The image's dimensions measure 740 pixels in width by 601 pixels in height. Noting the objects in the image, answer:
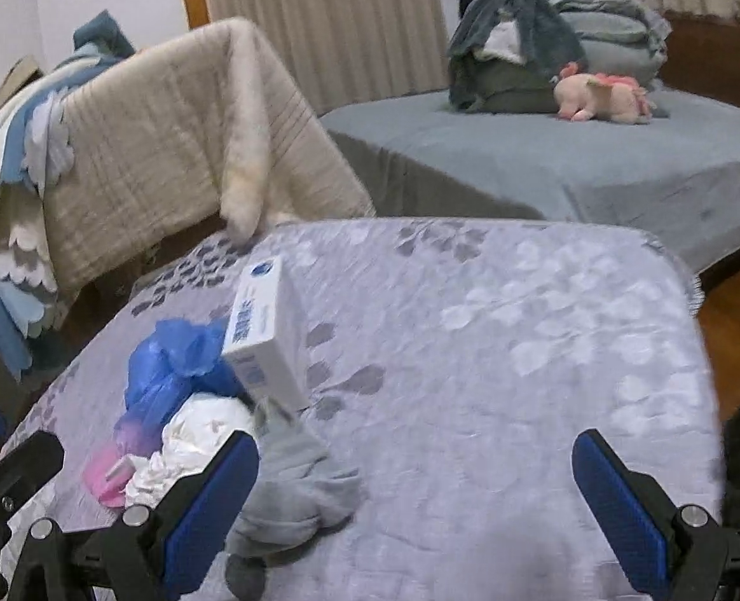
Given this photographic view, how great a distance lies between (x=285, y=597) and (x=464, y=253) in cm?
28.2

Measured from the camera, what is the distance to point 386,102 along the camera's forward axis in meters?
1.80

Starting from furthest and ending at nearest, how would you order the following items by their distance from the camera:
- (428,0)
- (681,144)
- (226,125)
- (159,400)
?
(428,0) > (681,144) > (226,125) > (159,400)

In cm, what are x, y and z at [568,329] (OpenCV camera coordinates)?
(12.4, 1.7, 22.2)

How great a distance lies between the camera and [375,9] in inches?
78.33

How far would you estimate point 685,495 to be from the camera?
11.2 centimetres

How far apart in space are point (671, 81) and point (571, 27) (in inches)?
52.65

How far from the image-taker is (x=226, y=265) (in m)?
0.43

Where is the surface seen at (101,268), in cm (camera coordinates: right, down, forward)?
(-40.7, -5.6, 48.4)

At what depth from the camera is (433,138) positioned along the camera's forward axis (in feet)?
2.99

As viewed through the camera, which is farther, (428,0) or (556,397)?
(428,0)

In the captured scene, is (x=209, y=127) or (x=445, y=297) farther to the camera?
(x=209, y=127)

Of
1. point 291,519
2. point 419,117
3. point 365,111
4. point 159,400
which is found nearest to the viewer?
point 291,519

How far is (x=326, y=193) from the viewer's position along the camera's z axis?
1.925 ft

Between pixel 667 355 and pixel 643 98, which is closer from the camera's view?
pixel 667 355

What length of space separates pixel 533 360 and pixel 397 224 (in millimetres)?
223

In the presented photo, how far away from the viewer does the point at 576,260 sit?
28.0 centimetres

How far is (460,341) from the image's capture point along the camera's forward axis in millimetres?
240

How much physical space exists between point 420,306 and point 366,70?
243.2cm

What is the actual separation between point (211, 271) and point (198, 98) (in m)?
0.24

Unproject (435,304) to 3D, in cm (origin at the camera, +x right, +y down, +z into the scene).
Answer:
(4.7, 0.3, 27.8)

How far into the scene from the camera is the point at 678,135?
745mm

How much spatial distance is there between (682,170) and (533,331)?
0.73 metres
